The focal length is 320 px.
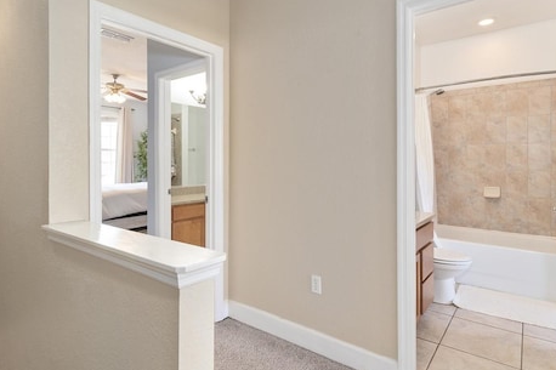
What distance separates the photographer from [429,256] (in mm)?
2341

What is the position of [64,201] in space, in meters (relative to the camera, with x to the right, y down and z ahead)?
(-1.06, 0.08, 1.76)

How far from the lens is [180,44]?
2.25m

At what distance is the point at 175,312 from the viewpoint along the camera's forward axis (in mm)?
974

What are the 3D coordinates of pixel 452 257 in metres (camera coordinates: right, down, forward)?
(1.52, 0.63, 2.62)

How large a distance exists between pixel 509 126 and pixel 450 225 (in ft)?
4.46

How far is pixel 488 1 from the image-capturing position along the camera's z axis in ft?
8.00

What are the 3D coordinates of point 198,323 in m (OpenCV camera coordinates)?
(-0.23, 0.41, 1.00)

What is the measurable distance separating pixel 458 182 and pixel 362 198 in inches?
103

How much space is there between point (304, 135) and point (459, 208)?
276 centimetres

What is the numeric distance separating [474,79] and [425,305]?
8.20 feet

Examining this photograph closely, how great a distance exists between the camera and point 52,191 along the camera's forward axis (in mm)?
1723

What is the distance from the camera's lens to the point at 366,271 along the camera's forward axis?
1825mm

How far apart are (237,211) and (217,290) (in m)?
0.62

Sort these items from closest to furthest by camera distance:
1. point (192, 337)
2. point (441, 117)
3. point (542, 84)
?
point (192, 337) < point (542, 84) < point (441, 117)

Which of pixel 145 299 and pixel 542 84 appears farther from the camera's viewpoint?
pixel 542 84

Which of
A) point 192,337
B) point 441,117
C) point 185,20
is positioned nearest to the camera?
point 192,337

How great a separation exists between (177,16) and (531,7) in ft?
9.69

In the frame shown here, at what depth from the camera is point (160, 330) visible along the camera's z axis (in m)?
1.03

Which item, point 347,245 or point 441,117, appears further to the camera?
point 441,117

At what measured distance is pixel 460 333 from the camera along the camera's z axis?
2.20m

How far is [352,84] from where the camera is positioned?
5.97 feet

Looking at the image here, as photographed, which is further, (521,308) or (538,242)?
(538,242)
